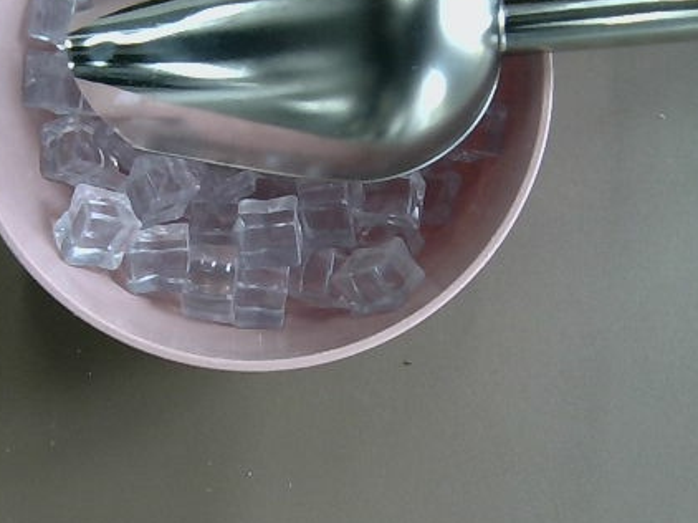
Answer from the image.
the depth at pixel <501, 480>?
34.5 centimetres
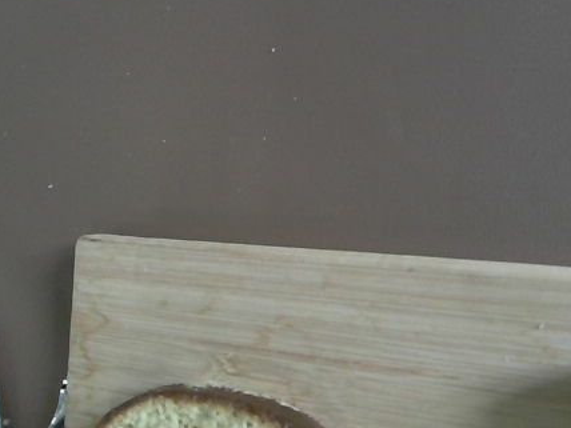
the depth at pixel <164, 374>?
25.9 centimetres
